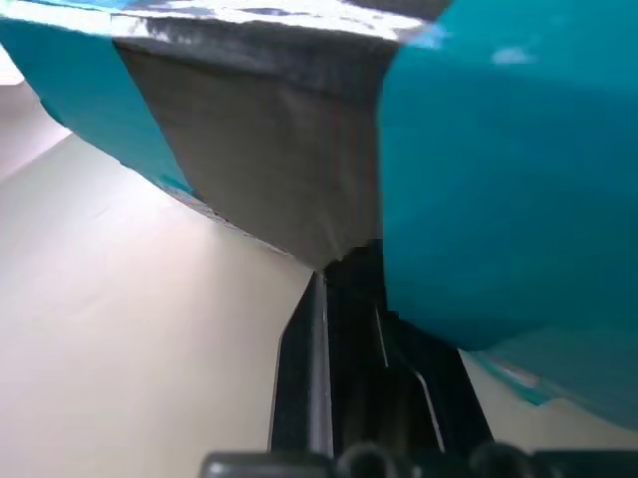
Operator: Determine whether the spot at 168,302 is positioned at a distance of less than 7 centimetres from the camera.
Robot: no
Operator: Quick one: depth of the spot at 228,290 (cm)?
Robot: approximately 12.7 centimetres
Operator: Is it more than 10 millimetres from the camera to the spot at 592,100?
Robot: yes
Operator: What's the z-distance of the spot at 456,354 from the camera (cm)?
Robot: approximately 6.5 centimetres
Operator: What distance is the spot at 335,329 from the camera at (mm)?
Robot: approximately 66 millimetres
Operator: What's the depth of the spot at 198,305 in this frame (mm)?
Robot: approximately 126 millimetres
